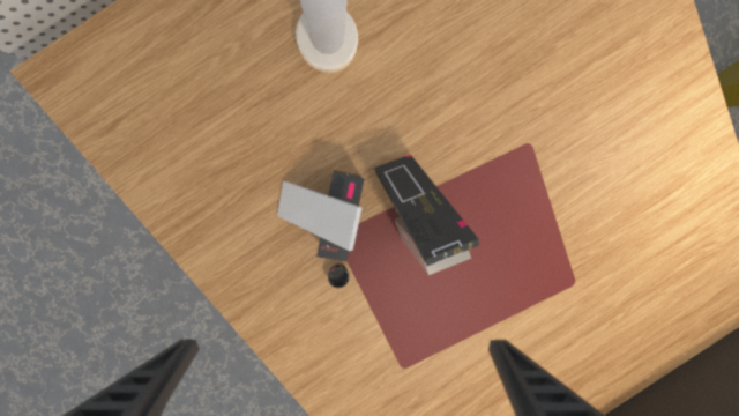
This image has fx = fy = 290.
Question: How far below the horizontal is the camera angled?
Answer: Roughly 78°

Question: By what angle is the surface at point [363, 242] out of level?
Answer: Roughly 0°

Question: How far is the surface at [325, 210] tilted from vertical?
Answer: Roughly 44°

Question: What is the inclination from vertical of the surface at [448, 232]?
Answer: Roughly 29°

